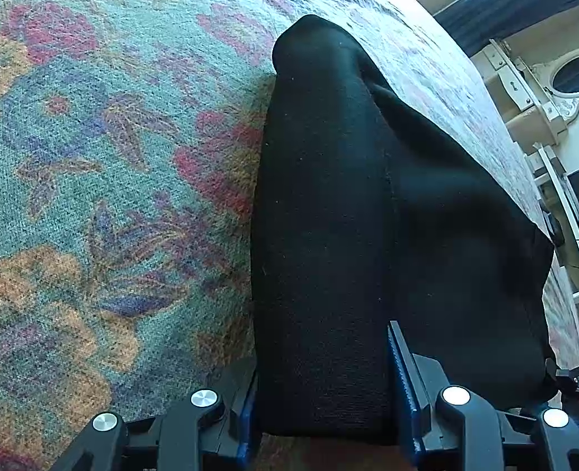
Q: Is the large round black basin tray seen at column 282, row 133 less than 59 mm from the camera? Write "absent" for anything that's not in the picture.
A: absent
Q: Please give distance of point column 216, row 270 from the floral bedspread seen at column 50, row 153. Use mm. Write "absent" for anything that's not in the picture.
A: 88 mm
